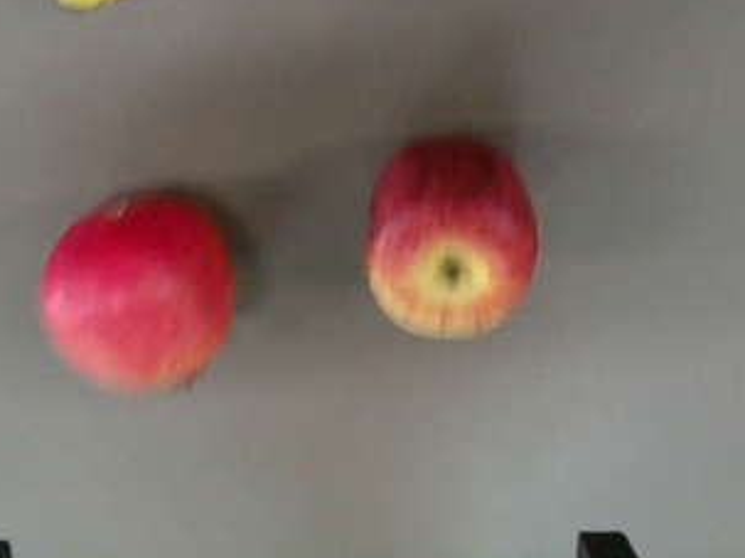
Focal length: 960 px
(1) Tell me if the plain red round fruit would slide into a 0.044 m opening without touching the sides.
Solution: Nope
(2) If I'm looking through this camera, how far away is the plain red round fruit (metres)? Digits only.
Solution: 0.373
